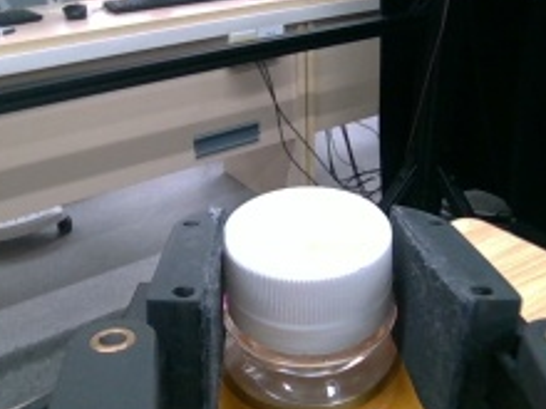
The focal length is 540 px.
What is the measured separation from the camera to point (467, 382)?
0.235ft

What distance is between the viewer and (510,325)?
69 millimetres

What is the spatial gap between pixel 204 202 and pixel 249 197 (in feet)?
0.563

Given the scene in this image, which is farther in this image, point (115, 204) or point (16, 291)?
point (115, 204)

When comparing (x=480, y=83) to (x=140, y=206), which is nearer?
(x=480, y=83)

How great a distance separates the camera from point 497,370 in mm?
70

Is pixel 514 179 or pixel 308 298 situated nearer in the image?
pixel 308 298

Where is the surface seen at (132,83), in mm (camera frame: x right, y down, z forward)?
(-266, -230, 1016)

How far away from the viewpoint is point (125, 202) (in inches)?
81.87

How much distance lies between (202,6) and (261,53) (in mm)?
439

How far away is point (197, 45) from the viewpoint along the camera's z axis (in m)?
1.377

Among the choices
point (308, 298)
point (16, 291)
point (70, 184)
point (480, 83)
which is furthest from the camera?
point (16, 291)

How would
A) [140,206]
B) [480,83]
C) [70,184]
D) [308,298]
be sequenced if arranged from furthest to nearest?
[140,206] → [480,83] → [70,184] → [308,298]

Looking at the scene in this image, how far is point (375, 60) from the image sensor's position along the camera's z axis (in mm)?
1757

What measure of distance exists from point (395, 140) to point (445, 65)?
0.247 m

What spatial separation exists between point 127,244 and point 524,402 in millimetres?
1819

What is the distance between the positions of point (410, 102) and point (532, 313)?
1077 mm

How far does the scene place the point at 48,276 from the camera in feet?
5.440

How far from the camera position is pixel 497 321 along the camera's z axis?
0.224 ft

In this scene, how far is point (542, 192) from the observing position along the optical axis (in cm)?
156.1

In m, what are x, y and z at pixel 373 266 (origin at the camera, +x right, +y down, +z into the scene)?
(0.015, 0.010, 0.083)

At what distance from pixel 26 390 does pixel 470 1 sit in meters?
1.431

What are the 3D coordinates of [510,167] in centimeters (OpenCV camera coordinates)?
(70.0, -11.0, 162.7)
